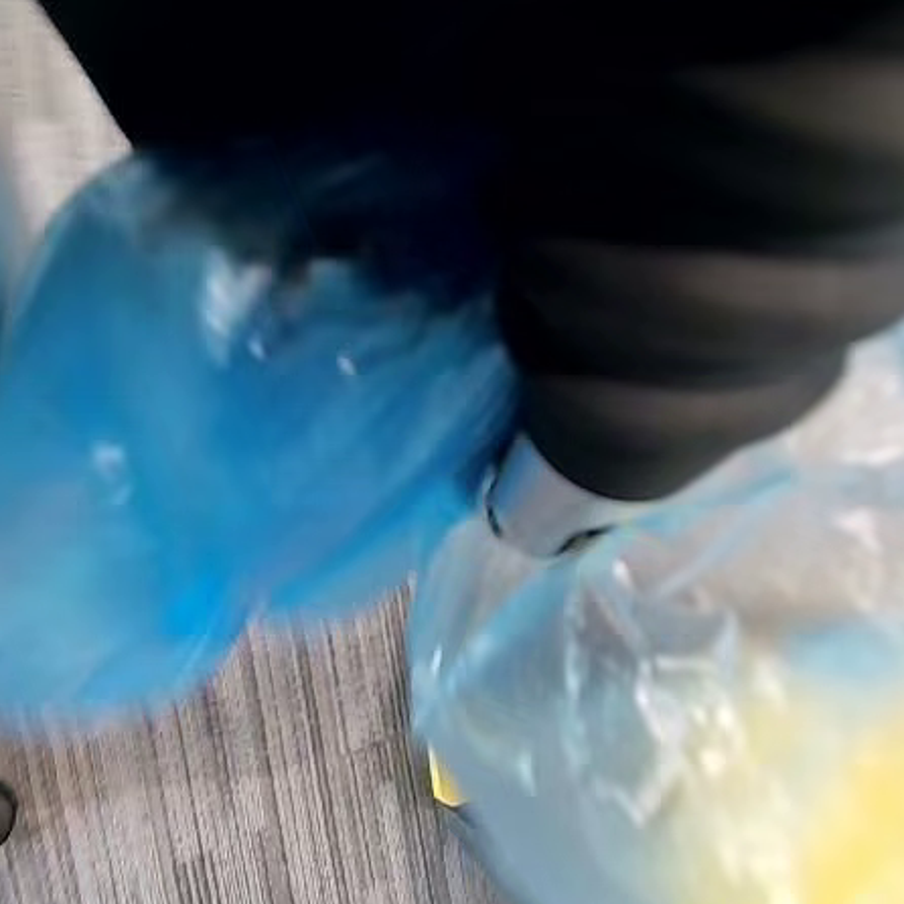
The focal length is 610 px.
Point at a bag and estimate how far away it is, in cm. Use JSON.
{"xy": [242, 450], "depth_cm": 8.7}
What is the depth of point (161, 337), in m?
0.08
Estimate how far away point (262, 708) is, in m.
0.61
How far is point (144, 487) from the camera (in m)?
0.09
